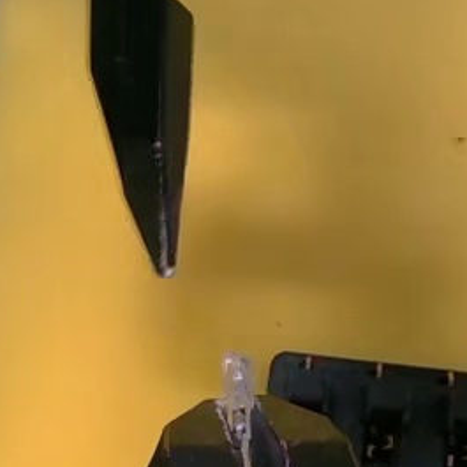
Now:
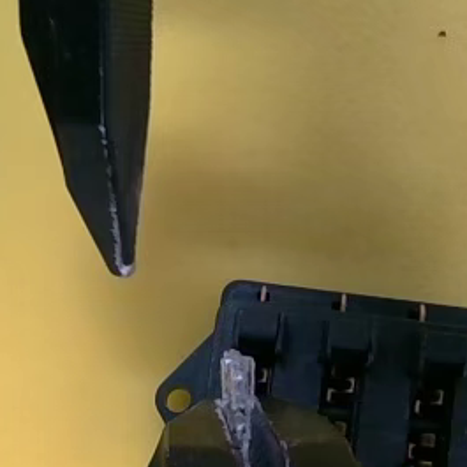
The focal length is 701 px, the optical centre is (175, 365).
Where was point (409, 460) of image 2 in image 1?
out of view
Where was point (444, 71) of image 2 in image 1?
[465, 170]
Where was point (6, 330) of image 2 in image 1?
[77, 394]
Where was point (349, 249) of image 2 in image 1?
[385, 324]
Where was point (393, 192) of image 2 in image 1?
[423, 275]
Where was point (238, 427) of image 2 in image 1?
on the gripper
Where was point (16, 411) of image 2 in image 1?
out of view
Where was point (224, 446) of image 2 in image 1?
on the gripper
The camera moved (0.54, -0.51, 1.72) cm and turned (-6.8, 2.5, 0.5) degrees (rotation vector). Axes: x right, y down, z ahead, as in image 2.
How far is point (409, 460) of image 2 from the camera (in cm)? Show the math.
Same point in image 1: out of view, so can't triangulate
Depth by eye ≈ 11.5 cm
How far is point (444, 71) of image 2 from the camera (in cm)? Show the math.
Same point in image 1: (465, 170)
Lens distortion: too large to triangulate
Depth by eye ≈ 14.7 cm
